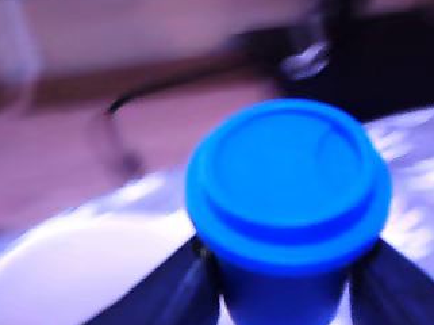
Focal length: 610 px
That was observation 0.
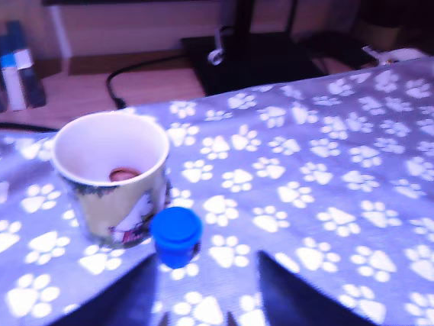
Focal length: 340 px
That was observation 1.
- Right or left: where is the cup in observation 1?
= left
